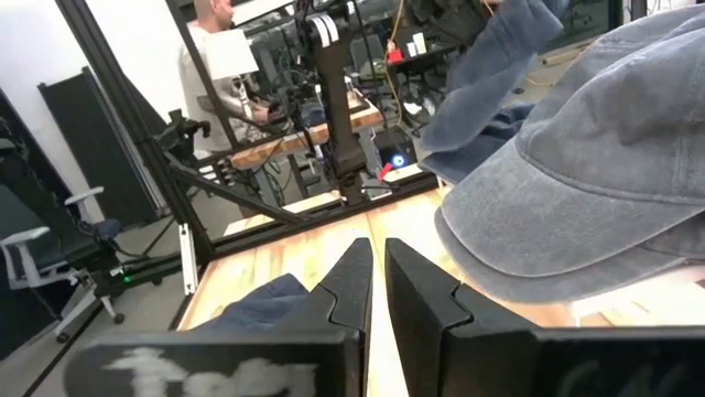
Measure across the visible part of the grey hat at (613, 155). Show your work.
Physical span ≈ 13.2 cm
Endpoints: (549, 94), (682, 221)
Apparent span = sqrt((682 - 549)^2 + (221 - 94)^2) = 184 px
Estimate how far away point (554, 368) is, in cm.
3.5
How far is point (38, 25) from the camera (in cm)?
329.4
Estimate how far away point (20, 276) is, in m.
2.177
